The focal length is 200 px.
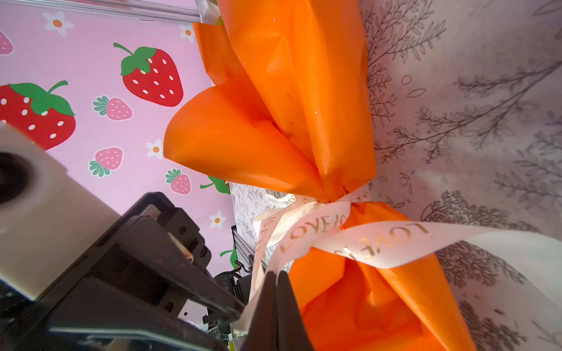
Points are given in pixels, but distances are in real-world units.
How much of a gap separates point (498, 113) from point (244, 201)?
51.3 centimetres

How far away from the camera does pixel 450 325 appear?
92 millimetres

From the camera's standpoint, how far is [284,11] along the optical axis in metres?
0.119

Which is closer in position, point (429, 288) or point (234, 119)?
point (429, 288)

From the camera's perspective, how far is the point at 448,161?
0.397 feet

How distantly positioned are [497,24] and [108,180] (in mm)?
810

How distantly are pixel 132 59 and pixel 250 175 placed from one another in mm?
732

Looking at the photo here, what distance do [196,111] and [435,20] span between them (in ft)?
0.560

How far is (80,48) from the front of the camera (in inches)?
22.43

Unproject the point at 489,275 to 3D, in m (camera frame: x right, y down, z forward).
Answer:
(0.122, 0.057, 0.113)

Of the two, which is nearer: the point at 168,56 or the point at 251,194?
the point at 251,194

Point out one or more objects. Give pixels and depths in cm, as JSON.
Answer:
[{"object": "cream printed ribbon", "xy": [319, 231], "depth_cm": 11.8}]

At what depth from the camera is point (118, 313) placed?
0.281ft

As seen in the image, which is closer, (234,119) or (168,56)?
(234,119)

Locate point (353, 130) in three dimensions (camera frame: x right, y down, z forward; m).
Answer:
(0.046, -0.023, 0.119)

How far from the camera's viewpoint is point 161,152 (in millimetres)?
665

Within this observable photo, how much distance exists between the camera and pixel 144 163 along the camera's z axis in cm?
64.4

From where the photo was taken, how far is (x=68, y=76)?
0.559m
